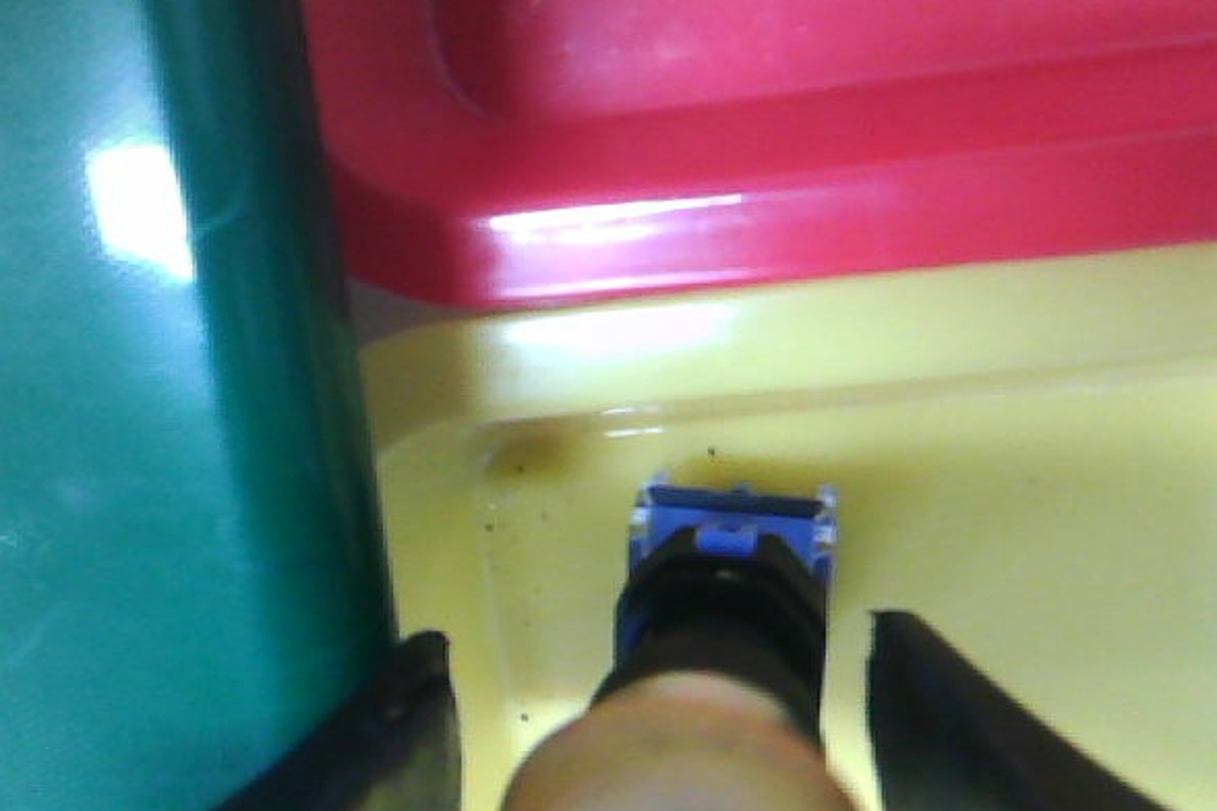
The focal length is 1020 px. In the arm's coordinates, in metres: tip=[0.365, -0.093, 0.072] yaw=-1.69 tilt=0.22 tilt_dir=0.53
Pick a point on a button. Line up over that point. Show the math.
Button: pixel (710, 781)
Going straight down, the gripper lands at: (678, 704)
Offset right in the picture: about 0.005 m
Offset up in the picture: about 0.002 m
Picture right, in the arm's axes = (cos(yaw), sin(yaw)) = (cos(-1.69), sin(-1.69)) = (-0.119, -0.993)
Picture up, in the arm's axes = (-sin(yaw), cos(yaw)) = (0.993, -0.119)
Move = offset right * picture right + offset up * picture up = 0.005 * (-0.119, -0.993) + 0.002 * (0.993, -0.119) = (0.001, -0.005) m
Target = tip + move = (0.365, -0.093) + (0.001, -0.005) = (0.366, -0.098) m
Length of the move = sqrt(0.001^2 + (-0.005)^2) = 0.005 m
Lined up before the move (within 0.02 m)? 0.005 < 0.02, so yes
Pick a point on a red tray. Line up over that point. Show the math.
Red tray: pixel (824, 139)
Going straight down, the gripper lands at: (678, 704)
Offset right in the picture: about 0.016 m
Offset up in the picture: about 0.064 m
Picture right, in the arm's axes = (cos(yaw), sin(yaw)) = (cos(-1.69), sin(-1.69)) = (-0.119, -0.993)
Picture up, in the arm's axes = (-sin(yaw), cos(yaw)) = (0.993, -0.119)
Move = offset right * picture right + offset up * picture up = 0.016 * (-0.119, -0.993) + 0.064 * (0.993, -0.119) = (0.062, -0.024) m
Target = tip + move = (0.365, -0.093) + (0.062, -0.024) = (0.427, -0.117) m
Length of the move = sqrt(0.062^2 + (-0.024)^2) = 0.066 m
Lined up before the move (within 0.02 m)? 0.066 >= 0.02, so no
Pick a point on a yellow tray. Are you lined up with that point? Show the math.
Yellow tray: pixel (1073, 514)
Going straight down, the gripper lands at: (678, 704)
Offset right in the picture: about 0.057 m
Offset up in the picture: about 0.006 m
Picture right, in the arm's axes = (cos(yaw), sin(yaw)) = (cos(-1.69), sin(-1.69)) = (-0.119, -0.993)
Picture up, in the arm's axes = (-sin(yaw), cos(yaw)) = (0.993, -0.119)
Move = offset right * picture right + offset up * picture up = 0.057 * (-0.119, -0.993) + 0.006 * (0.993, -0.119) = (-0.001, -0.057) m
Target = tip + move = (0.365, -0.093) + (-0.001, -0.057) = (0.364, -0.150) m
Length of the move = sqrt((-0.001)^2 + (-0.057)^2) = 0.057 m
Lined up (within 0.02 m)? 0.057 >= 0.02, so no
